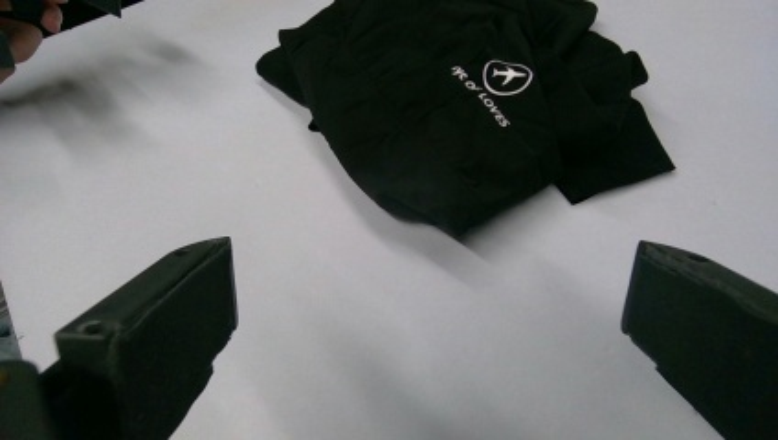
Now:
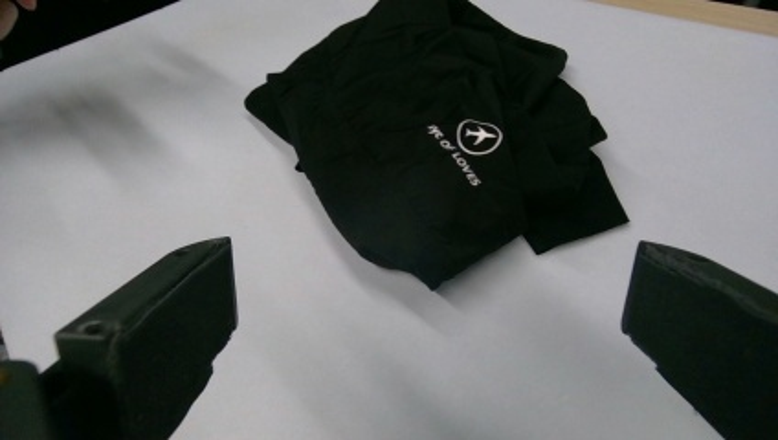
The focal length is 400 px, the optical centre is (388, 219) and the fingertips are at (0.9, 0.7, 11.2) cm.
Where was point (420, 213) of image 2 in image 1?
[444, 155]
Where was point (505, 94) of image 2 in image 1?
[533, 42]
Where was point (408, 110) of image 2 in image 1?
[428, 56]
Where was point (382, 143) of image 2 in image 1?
[401, 89]
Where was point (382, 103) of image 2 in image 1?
[401, 50]
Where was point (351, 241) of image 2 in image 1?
[367, 190]
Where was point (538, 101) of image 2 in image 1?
[569, 49]
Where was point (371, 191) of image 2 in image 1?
[390, 137]
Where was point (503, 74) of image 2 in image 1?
[531, 23]
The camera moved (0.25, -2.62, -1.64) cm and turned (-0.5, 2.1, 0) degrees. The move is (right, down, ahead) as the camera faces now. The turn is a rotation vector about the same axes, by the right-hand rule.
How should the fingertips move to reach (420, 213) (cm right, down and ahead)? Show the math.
Same point in image 1: (444, 155)
Lens distortion: small
Corrected for the turn = (444, 155) rotated by (0.5, -2.1, 0) degrees = (429, 152)
Disparity in y = 152 − 213 = -61 px
Pixels from centre = 152 − 219 = -67 px
Depth = (focal length × move down − pixels from centre × move ahead) / disparity = (400 × (-2.62) − (-67) × (-1.64)) / (-61) = (-1048 − 109.88) / (-61) = -1157.88 / (-61) = 19.0 cm
Right of the camera = (x − centre x) × depth / focal length = (420 − 388) × 19.0 / 400 = 1.5 cm
Down from the camera = (y − centre y) × depth / focal length = (213 − 219) × 19.0 / 400 = -0.3 cm
From the fingertips = (right, down, depth) − fingertips = (1.5, -0.3, 19.0) − (0.9, 0.7, 11.2) = (0.6, -1.0, 7.8) cm
Between the fingers? no
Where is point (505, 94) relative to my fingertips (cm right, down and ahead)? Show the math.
Same point in image 1: (533, 42)
Lens distortion: small
Corrected for the turn = (533, 42) rotated by (0.5, -2.1, 0) degrees = (517, 40)
Disparity in y = 40 − 94 = -54 px
Pixels from centre = 40 − 219 = -179 px
Depth = (focal length × move down − pixels from centre × move ahead) / disparity = (400 × (-2.62) − (-179) × (-1.64)) / (-54) = (-1048 − 293.56) / (-54) = -1341.56 / (-54) = 24.8 cm
Right of the camera = (x − centre x) × depth / focal length = (505 − 388) × 24.8 / 400 = 7.3 cm
Down from the camera = (y − centre y) × depth / focal length = (94 − 219) × 24.8 / 400 = -7.8 cm
From the fingertips = (right, down, depth) − fingertips = (7.3, -7.8, 24.8) − (0.9, 0.7, 11.2) = (6.4, -8.5, 13.6) cm
Between the fingers? no
